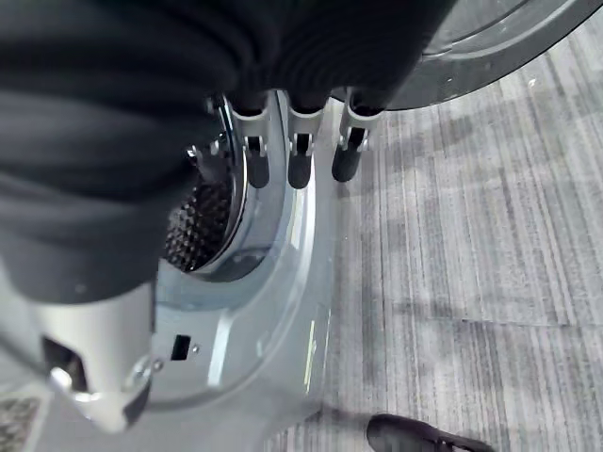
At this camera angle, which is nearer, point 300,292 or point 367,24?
point 367,24

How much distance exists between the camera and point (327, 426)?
1.606 ft

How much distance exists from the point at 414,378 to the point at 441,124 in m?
0.470

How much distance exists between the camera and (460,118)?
0.571 meters

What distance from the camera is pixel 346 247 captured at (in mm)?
568

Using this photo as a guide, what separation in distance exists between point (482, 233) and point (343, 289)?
0.813 feet

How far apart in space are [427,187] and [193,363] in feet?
1.645

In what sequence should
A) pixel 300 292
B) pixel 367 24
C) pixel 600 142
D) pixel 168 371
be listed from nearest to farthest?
pixel 367 24, pixel 168 371, pixel 300 292, pixel 600 142

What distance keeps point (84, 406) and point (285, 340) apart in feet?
0.821

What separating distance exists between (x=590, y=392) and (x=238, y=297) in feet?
1.549

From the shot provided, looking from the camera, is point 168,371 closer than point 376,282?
Yes

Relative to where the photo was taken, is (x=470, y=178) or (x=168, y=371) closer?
(x=168, y=371)

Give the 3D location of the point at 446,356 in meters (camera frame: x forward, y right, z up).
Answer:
(0.451, 0.230, -0.173)

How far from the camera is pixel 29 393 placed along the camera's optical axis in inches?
4.64

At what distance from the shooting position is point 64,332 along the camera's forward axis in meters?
0.064

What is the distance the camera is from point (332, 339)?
20.67 inches

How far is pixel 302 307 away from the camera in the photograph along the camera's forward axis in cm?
36.7

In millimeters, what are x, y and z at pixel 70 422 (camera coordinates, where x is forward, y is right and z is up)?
(129, -99, -79)

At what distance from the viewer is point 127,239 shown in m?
0.061

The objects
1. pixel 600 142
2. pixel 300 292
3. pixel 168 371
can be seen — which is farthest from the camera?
pixel 600 142

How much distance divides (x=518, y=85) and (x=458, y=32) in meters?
0.350

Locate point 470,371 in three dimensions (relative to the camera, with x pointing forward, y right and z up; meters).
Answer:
(0.434, 0.258, -0.189)

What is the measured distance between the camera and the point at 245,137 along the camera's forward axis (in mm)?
162
